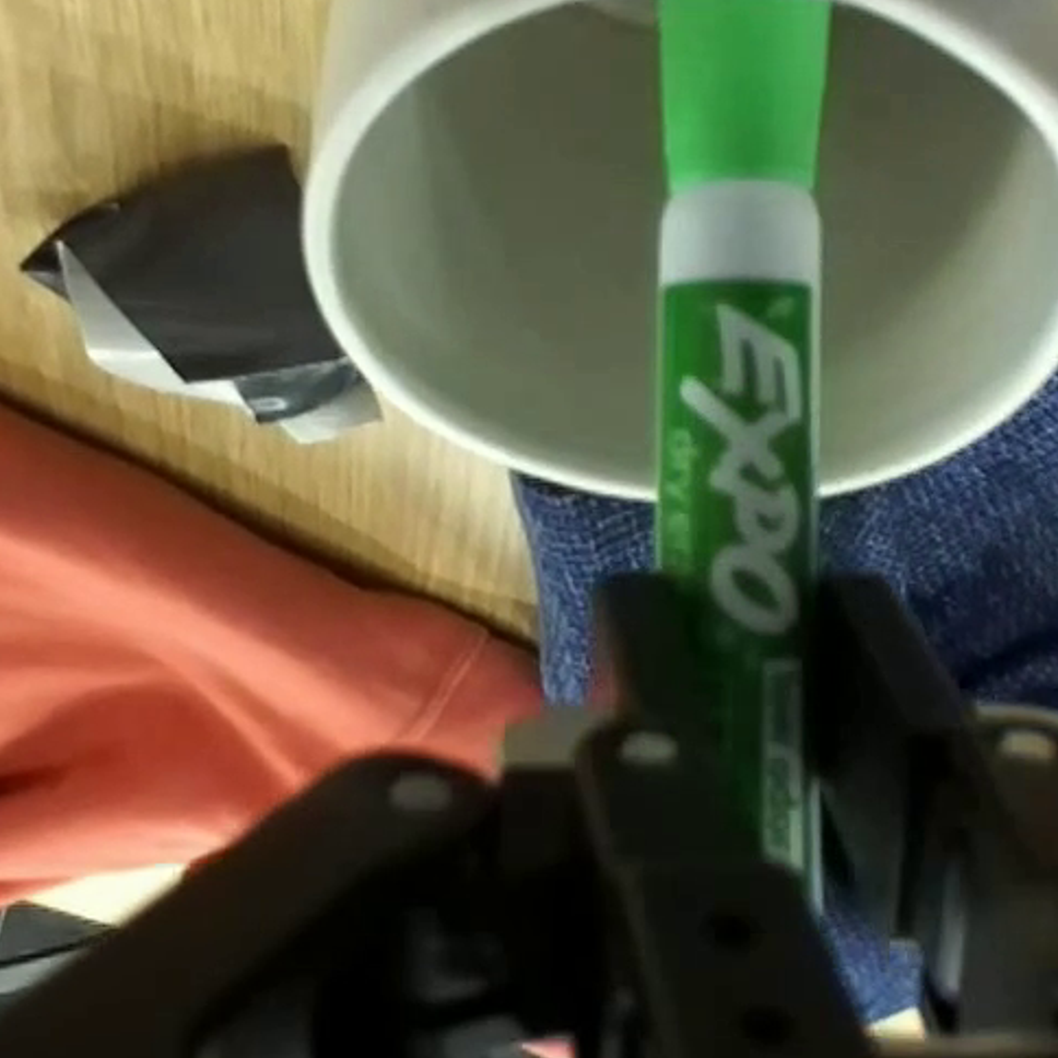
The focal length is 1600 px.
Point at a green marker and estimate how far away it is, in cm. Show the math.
Position in the image: (742, 33)
Edge pixels: (659, 436), (814, 437)
Size in the image = √((814 − 659)² + (437 − 436)²) = 155 px
True size ≈ 1.6 cm
Distance = focal length × true size / size in the image = 1600 × 1.6 / 155 = 16.5 cm
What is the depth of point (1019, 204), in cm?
18.6
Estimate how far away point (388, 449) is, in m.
0.393
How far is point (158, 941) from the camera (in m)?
0.103
